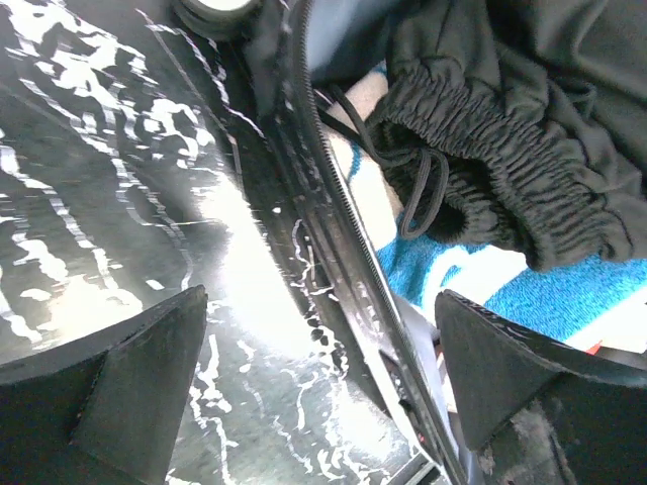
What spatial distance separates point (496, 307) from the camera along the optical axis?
23.8 centimetres

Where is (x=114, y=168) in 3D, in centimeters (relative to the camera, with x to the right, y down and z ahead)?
(-13.7, -5.1, 25.4)

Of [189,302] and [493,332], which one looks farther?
[189,302]

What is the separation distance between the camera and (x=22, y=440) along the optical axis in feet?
0.199

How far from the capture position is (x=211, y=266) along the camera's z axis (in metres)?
0.289

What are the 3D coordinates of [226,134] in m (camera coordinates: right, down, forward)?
(-0.070, -0.080, 0.281)

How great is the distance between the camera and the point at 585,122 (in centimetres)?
19.8

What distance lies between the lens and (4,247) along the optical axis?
0.235 metres

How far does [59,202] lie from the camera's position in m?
0.244

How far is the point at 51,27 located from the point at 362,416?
373mm

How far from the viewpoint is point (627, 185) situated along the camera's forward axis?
0.205m

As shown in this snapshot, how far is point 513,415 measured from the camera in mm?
89

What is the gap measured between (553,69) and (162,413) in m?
0.234

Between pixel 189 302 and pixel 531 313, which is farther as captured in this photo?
pixel 531 313

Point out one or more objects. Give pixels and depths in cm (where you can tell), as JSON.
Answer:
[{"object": "wheel", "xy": [215, 12]}, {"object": "blue-and-white striped cloth", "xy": [456, 273], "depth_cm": 23.3}]

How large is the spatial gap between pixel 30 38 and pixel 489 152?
0.871ft

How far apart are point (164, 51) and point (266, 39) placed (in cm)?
7.4

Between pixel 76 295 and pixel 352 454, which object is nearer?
pixel 76 295
